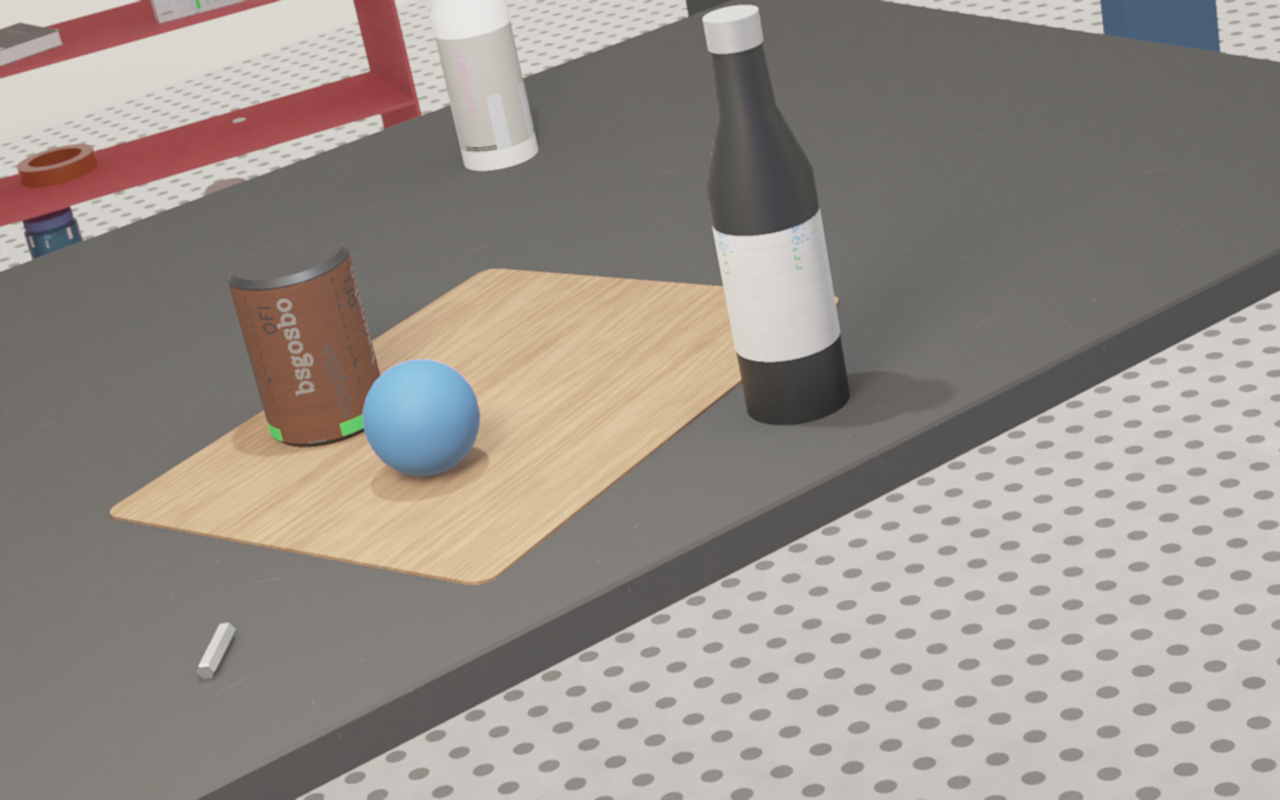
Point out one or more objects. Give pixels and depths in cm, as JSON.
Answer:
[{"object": "can", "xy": [306, 339], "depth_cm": 135.5}, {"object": "ball", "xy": [421, 417], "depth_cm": 127.9}]

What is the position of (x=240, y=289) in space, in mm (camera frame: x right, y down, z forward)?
(-235, -65, 1353)

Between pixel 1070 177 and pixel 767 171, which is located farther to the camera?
pixel 1070 177

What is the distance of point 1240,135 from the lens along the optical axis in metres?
1.58

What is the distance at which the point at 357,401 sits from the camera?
54.42 inches

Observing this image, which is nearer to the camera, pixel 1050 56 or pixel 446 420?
pixel 446 420

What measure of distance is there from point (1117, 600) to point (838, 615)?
1.122ft

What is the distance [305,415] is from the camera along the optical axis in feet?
4.51

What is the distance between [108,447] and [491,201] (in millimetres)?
419

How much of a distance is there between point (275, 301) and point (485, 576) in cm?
25.1

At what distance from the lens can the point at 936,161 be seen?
65.05 inches

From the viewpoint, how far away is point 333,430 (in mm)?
1380

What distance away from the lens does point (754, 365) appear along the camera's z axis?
1.29 meters

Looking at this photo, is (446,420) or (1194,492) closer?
(446,420)

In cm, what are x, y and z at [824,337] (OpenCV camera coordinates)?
(10.3, -3.5, 128.2)

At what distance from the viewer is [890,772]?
8.313 ft

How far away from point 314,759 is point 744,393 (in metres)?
0.36

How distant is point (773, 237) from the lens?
4.098 ft
